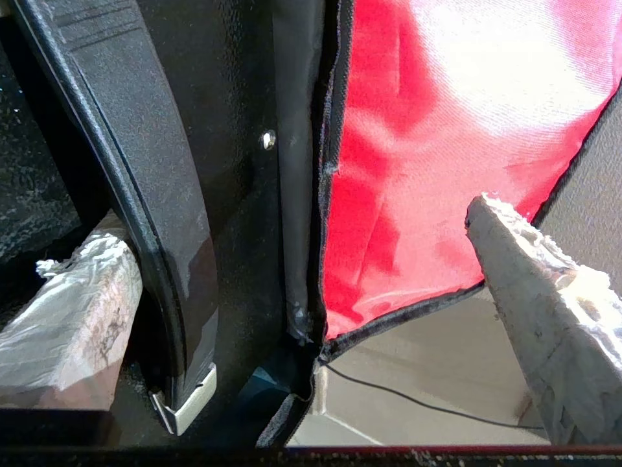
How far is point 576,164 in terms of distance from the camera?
1.011 ft

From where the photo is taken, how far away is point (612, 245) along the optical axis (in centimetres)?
32.6

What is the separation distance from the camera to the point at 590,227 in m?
0.33

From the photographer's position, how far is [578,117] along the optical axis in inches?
10.96

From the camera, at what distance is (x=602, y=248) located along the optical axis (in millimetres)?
331

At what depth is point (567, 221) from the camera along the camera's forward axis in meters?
0.33

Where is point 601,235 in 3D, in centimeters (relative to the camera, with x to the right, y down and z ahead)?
(21.5, 0.2, 32.6)

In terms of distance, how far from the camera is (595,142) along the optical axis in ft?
0.97

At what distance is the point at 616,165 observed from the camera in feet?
0.97

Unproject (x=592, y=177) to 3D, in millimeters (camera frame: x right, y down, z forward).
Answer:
(197, -39, 308)

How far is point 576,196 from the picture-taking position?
0.32m
